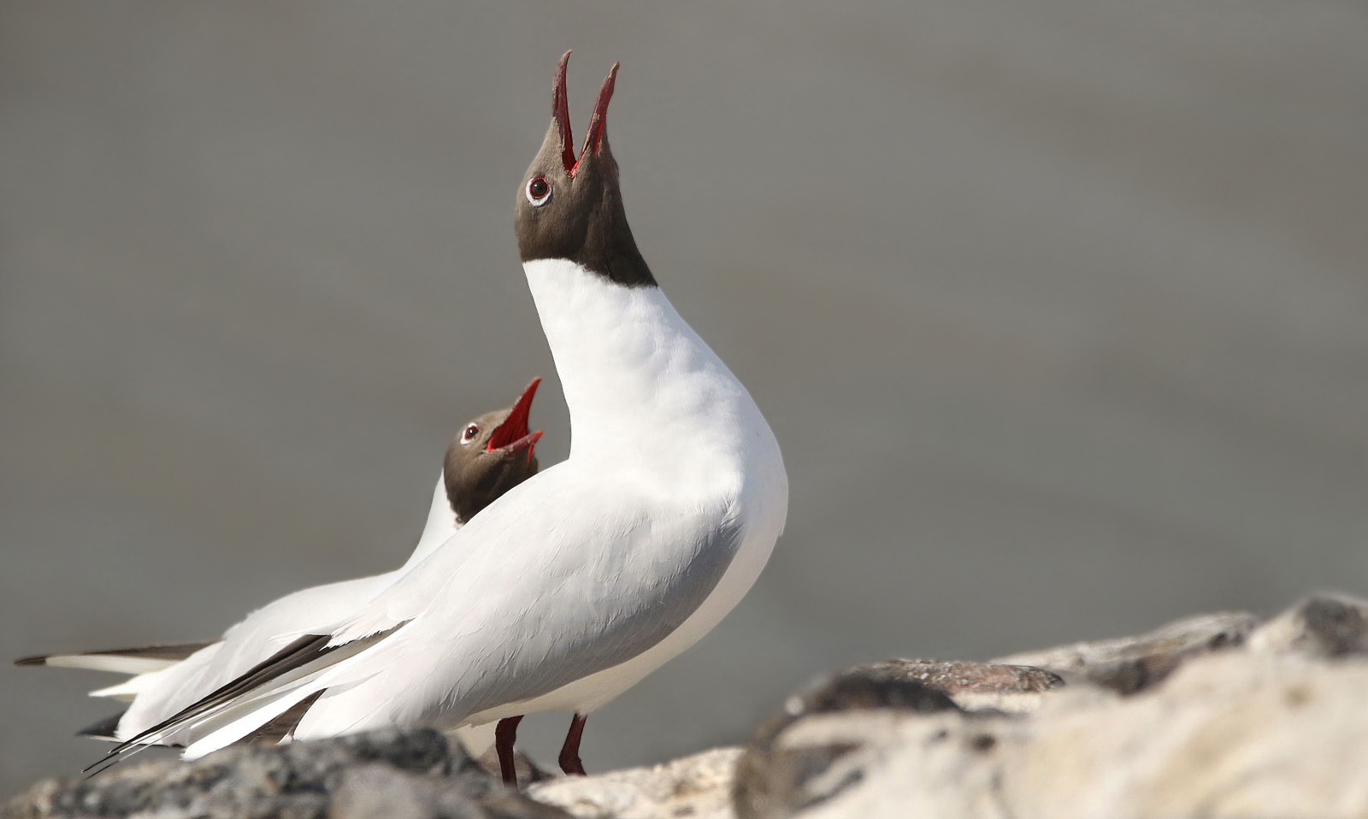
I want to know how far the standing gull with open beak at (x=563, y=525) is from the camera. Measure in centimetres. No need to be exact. It's roughly 80 cm from the lens.
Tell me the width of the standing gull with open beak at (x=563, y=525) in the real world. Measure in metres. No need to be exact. 0.10 m wide.
